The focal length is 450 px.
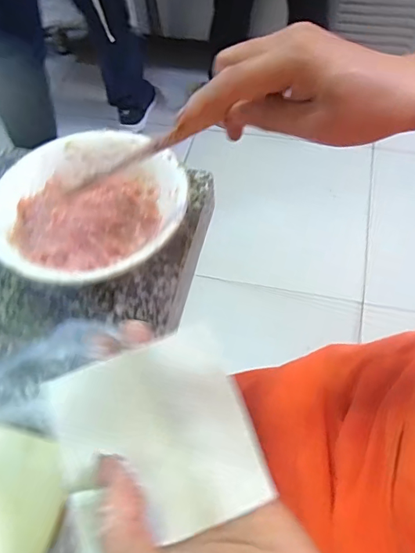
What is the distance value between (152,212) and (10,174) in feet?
0.380

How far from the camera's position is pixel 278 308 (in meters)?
1.231

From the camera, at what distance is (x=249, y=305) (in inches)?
48.76

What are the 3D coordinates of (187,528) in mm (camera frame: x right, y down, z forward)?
(-8, 103, 186)

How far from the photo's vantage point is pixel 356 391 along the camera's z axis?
1.563 feet

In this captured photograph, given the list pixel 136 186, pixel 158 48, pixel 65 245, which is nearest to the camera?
pixel 65 245

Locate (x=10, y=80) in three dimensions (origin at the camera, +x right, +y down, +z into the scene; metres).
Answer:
(-0.478, -0.475, 1.103)

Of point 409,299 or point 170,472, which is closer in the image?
point 170,472

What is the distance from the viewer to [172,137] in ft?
0.950

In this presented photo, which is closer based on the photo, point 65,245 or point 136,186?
point 65,245

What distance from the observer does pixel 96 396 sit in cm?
19.7

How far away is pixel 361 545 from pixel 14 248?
0.376 m

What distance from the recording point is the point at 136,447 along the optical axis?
0.197 meters

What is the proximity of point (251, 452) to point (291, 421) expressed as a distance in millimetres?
330

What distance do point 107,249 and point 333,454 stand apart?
0.304m

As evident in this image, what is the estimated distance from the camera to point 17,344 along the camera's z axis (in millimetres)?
333

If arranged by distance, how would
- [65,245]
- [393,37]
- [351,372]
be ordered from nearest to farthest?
[65,245]
[351,372]
[393,37]

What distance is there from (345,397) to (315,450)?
0.207 ft

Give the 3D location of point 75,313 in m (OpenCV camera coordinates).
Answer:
(-0.099, 0.028, 0.344)

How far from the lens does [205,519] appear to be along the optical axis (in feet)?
0.615

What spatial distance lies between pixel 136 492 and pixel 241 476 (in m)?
0.046

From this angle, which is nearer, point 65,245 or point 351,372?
point 65,245

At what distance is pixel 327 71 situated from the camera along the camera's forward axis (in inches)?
9.71
